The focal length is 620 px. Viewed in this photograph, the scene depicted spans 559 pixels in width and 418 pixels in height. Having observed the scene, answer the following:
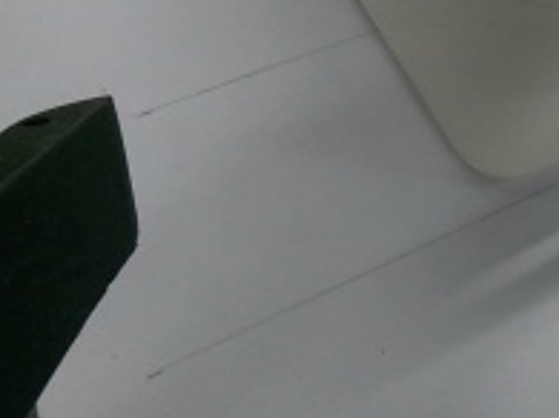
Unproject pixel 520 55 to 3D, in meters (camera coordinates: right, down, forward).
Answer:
(0.060, -0.038, 0.145)

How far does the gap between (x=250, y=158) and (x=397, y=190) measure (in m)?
0.05

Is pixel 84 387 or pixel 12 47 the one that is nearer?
pixel 84 387

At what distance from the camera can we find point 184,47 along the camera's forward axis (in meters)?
0.26

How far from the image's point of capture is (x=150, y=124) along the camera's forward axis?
24.1cm

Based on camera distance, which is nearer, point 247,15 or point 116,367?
point 116,367

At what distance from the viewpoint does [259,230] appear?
215mm

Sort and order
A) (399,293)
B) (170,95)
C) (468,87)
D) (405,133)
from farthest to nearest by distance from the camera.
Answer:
(170,95), (405,133), (399,293), (468,87)

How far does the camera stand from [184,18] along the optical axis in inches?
10.38

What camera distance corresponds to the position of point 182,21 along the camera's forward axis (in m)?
0.26

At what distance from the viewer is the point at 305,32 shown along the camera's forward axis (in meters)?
0.25

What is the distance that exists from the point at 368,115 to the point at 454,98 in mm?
45

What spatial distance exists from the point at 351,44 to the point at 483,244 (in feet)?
0.33

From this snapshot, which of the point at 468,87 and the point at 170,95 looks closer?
the point at 468,87

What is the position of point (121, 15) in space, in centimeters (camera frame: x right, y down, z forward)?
(-6.3, -8.0, 26.9)

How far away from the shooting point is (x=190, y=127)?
23.8 cm

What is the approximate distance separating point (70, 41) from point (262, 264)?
128mm

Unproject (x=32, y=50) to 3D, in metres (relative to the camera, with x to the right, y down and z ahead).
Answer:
(-0.096, -0.064, 0.267)

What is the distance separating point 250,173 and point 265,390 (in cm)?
7.5

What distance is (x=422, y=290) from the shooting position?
0.20 meters

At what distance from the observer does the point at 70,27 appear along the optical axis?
10.59 inches

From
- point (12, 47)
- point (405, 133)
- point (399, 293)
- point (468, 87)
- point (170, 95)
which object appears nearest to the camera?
point (468, 87)
